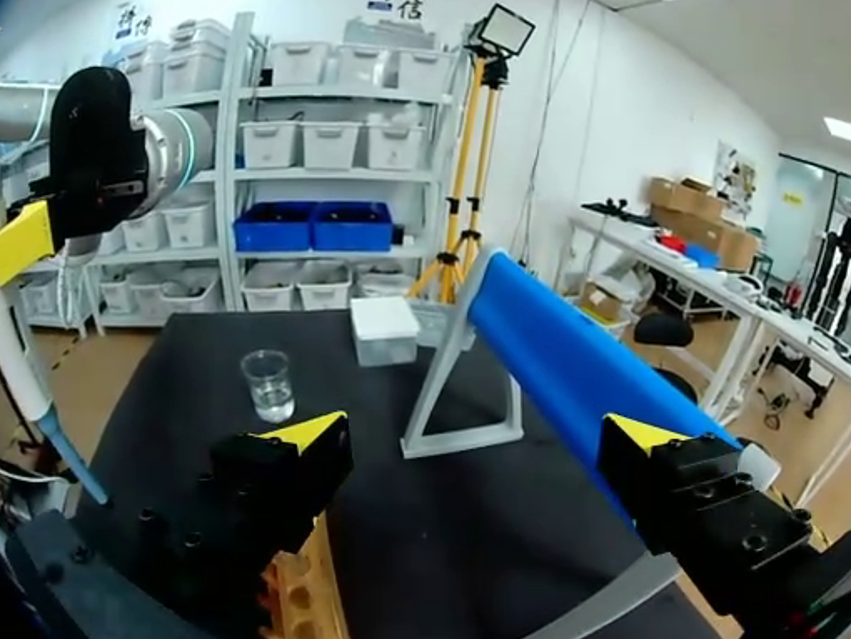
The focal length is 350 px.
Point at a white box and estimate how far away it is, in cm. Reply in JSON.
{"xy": [386, 326], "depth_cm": 56.9}
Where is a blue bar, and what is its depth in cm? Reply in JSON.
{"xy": [544, 346], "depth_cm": 23.5}
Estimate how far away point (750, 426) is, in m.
1.563
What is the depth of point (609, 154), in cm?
270.0
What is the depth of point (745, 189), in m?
3.502
